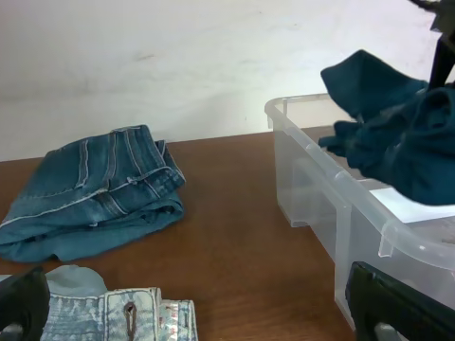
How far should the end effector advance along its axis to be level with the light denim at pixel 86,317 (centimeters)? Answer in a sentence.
Along the tool axis, the light denim at pixel 86,317 sits beyond the tool tip by 9.6 centimeters.
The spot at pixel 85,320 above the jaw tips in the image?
No.
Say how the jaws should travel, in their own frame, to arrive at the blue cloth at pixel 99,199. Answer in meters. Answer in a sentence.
In the end effector's own frame, reaching the blue cloth at pixel 99,199 takes a move of 0.122 meters left, 0.122 meters down and 0.247 meters forward.
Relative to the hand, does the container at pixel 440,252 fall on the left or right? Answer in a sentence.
Relative to the gripper, the container at pixel 440,252 is on the right.
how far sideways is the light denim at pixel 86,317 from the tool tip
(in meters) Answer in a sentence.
Taken left-right from the claw, the light denim at pixel 86,317 is located 0.090 meters left.
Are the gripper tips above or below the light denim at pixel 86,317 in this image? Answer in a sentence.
In the image, the gripper tips are above the light denim at pixel 86,317.
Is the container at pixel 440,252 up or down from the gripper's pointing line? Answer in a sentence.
For pointing at the container at pixel 440,252, the required vertical shift in gripper coordinates is down.
